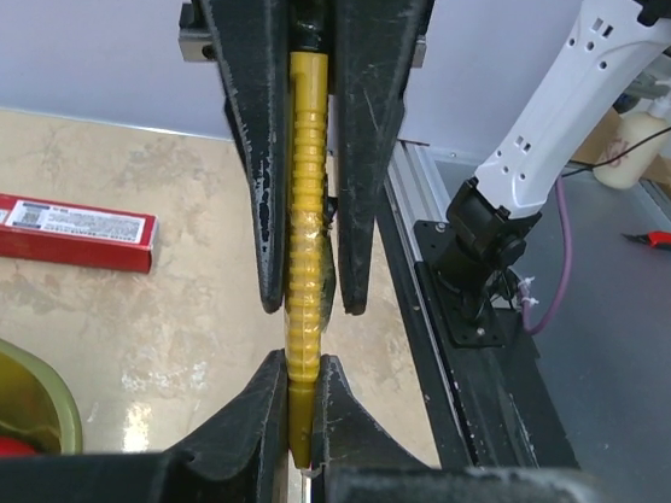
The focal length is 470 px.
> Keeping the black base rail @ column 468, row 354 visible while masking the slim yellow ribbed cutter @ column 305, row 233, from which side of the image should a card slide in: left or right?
left
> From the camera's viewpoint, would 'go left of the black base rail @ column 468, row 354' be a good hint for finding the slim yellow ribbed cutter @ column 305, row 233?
yes
